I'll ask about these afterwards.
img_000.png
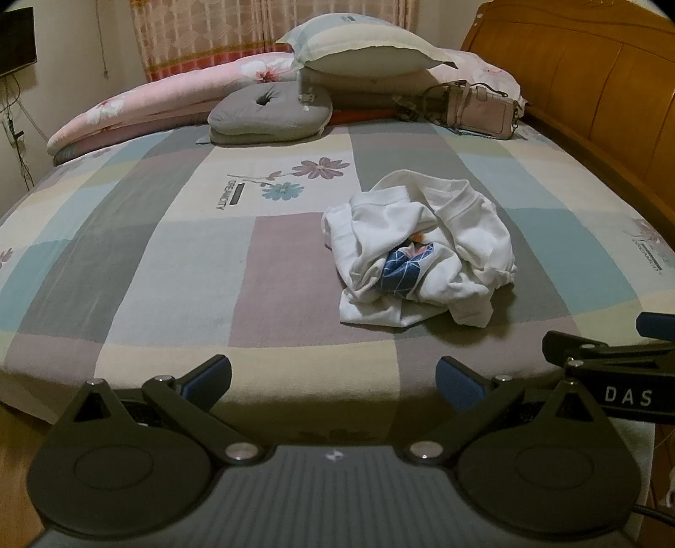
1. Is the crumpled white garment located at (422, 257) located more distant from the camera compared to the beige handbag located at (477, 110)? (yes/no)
No.
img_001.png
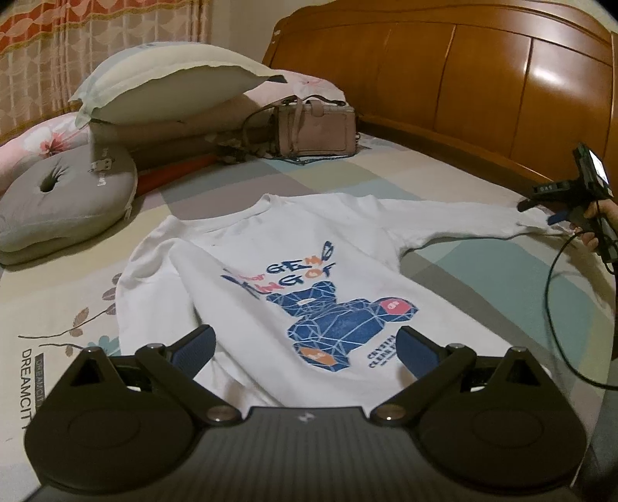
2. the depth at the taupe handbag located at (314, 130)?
0.644 metres.
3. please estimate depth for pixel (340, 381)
0.152 metres.
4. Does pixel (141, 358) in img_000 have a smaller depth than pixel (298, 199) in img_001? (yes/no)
Yes.
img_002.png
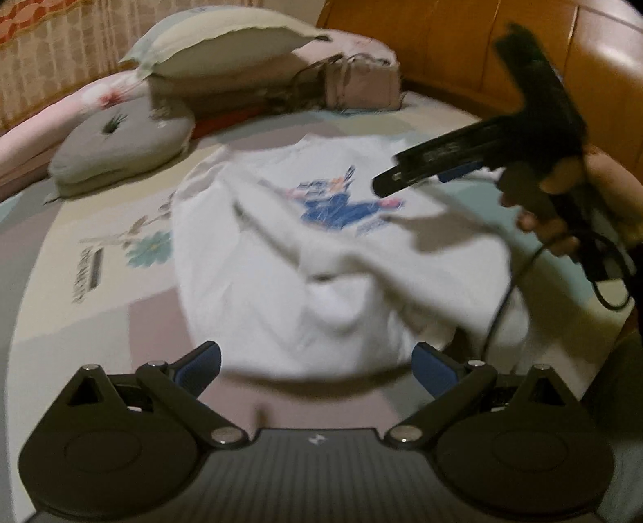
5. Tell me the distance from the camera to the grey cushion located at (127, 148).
0.430 metres.
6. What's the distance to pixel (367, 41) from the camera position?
0.836 metres.
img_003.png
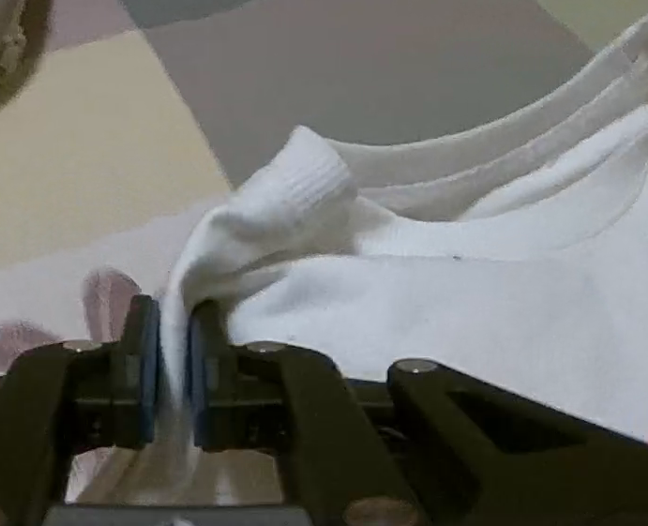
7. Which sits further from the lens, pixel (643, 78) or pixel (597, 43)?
Pixel (597, 43).
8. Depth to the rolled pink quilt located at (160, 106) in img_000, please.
0.808 metres.
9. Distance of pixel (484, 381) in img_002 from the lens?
0.078 metres.
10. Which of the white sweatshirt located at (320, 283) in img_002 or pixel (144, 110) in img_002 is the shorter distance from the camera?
The white sweatshirt located at (320, 283) in img_002.
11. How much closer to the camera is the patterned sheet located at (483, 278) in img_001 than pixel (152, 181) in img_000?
0.272 metres.
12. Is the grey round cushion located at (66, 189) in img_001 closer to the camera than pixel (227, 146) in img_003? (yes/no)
No.
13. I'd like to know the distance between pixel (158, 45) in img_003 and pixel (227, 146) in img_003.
0.082 metres.
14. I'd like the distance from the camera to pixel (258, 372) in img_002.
0.177 metres.
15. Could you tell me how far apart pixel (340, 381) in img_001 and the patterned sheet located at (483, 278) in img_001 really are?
0.262 metres.
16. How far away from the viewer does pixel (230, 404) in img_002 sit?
0.187 metres.
